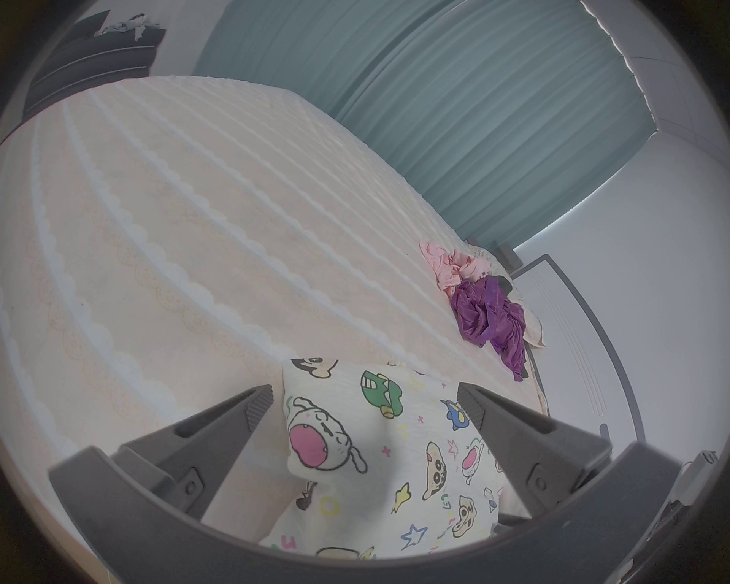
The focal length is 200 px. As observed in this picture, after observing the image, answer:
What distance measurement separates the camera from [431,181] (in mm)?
1298

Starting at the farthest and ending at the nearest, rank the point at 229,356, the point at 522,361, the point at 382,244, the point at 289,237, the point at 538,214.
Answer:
the point at 538,214 > the point at 522,361 > the point at 382,244 > the point at 289,237 > the point at 229,356

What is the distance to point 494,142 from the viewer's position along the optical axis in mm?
999

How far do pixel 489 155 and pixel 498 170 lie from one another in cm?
13.2

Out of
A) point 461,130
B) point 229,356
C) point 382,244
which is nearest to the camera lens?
point 229,356

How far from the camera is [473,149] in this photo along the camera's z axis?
1.078 meters

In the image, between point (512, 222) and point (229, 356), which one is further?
point (512, 222)

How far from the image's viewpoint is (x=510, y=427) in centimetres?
5.1

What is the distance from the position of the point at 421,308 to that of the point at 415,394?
18.7 cm

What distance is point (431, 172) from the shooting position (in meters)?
1.254

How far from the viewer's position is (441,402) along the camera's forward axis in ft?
0.611

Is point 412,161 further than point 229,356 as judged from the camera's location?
Yes

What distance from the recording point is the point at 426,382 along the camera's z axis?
19.9 cm

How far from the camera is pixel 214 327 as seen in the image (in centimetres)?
12.6

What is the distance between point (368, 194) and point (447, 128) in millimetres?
1154

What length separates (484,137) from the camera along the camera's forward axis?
3.280ft

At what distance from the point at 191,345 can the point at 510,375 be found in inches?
29.53

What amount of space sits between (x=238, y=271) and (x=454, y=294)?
1.440 feet

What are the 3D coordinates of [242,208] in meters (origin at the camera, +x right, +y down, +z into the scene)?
(-0.142, -0.099, 0.198)

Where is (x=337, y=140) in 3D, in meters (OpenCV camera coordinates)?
(-0.098, -0.557, 0.612)

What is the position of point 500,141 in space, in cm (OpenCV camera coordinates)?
(94.8, -104.4, 98.1)

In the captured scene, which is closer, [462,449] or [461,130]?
[462,449]

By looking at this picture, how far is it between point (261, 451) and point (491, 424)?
13.9cm
